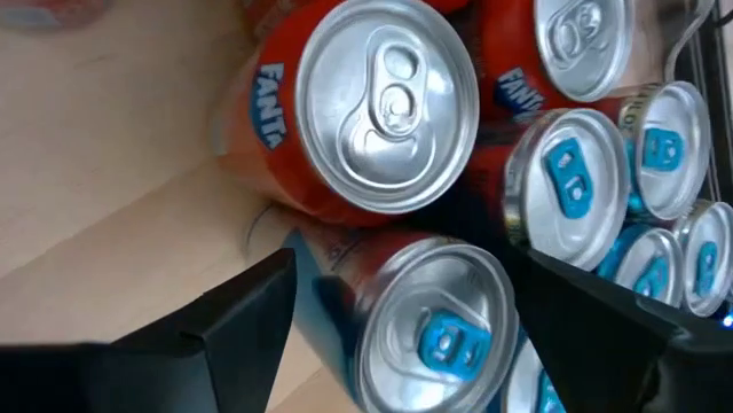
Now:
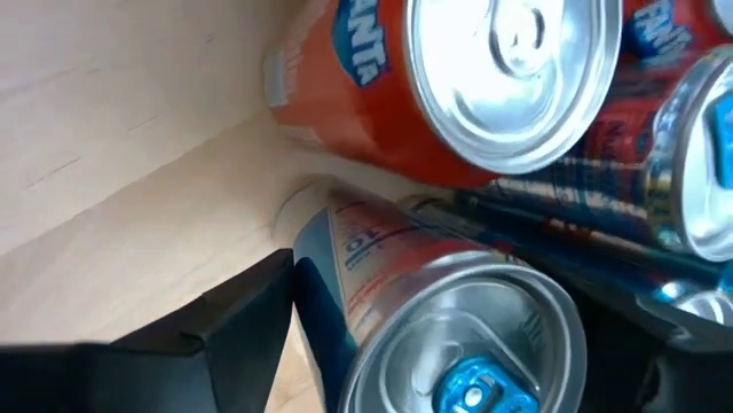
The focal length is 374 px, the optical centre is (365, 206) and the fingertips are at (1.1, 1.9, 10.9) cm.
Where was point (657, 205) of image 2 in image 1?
[517, 234]
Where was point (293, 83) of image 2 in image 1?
[228, 140]
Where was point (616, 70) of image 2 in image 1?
[479, 127]
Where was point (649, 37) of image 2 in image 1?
[513, 96]
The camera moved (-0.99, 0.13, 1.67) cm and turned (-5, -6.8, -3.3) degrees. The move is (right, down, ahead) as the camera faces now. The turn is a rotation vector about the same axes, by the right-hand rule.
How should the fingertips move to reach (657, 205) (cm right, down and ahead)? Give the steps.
In image 1: (517, 234)
Lens distortion: small
Without the rotation = (517, 234) rotated by (5, 6.8, 3.3) degrees = (570, 212)
Parallax in x = 570 - 657 = -87 px
Pixels from centre = 570 - 365 = 205 px
Depth = (focal length × move right - pixels from centre × move ahead) / parallax = (374 × (-0.99) - 205 × 1.67) / (-87) = (-370.26 - 342.35) / (-87) = -712.61 / (-87) = 8.2 cm
Right of the camera = (x - centre x) × depth / focal length = (657 - 365) × 8.2 / 374 = 6.4 cm
Down from the camera = (y - centre y) × depth / focal length = (205 - 206) × 8.2 / 374 = 0.0 cm
From the fingertips = (right, down, depth) - fingertips = (6.4, 0.0, 8.2) - (1.1, 1.9, 10.9) = (5.3, -1.9, -2.7) cm
Between the fingers? no
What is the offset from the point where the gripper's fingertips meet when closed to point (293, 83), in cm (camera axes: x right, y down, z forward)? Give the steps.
In image 1: (228, 140)
Lens distortion: small
Without the rotation = (228, 140) rotated by (5, 6.8, 3.3) degrees = (279, 102)
Parallax in y = 102 - 83 = 19 px
Pixels from centre = 102 - 206 = -104 px
Depth = (focal length × move down - pixels from centre × move ahead) / parallax = (374 × 0.13 - (-104) × 1.67) / 19 = (48.62 - (-173.68)) / 19 = 222.3 / 19 = 11.7 cm
Right of the camera = (x - centre x) × depth / focal length = (293 - 365) × 11.7 / 374 = -2.3 cm
Down from the camera = (y - centre y) × depth / focal length = (83 - 206) × 11.7 / 374 = -3.8 cm
From the fingertips = (right, down, depth) - fingertips = (-2.3, -3.8, 11.7) - (1.1, 1.9, 10.9) = (-3.4, -5.7, 0.8) cm
Between the fingers? no
